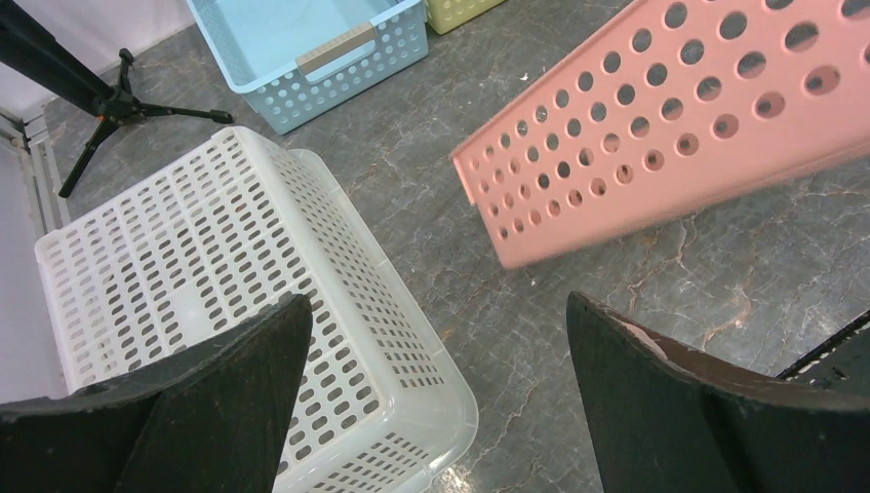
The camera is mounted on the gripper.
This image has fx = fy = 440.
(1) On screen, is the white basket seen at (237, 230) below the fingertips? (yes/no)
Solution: no
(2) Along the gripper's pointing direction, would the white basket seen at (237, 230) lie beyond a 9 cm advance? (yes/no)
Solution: yes
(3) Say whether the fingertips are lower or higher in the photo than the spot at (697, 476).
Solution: higher
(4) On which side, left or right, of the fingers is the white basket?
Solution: left
